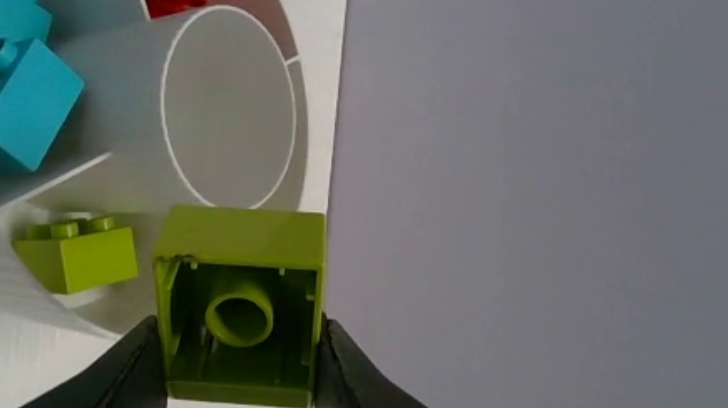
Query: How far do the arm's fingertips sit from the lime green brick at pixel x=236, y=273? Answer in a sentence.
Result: The lime green brick at pixel x=236, y=273 is located 1.9 cm from the end effector's fingertips.
